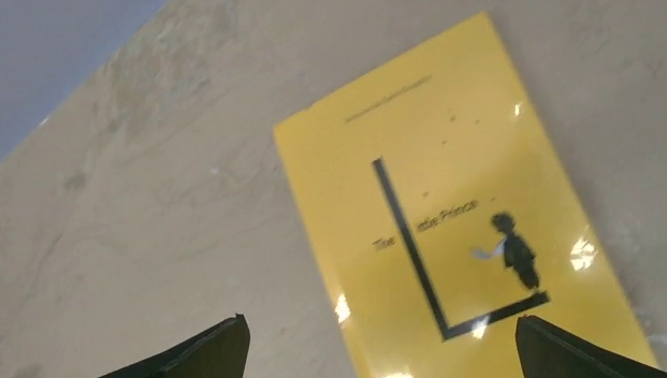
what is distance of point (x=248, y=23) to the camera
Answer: Roughly 0.347 meters
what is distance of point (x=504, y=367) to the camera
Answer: Roughly 0.227 meters
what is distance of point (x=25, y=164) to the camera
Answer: Roughly 0.429 meters
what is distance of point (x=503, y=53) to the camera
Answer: Roughly 0.254 meters
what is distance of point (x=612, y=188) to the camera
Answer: Roughly 0.228 meters
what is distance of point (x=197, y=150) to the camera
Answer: Roughly 0.350 meters
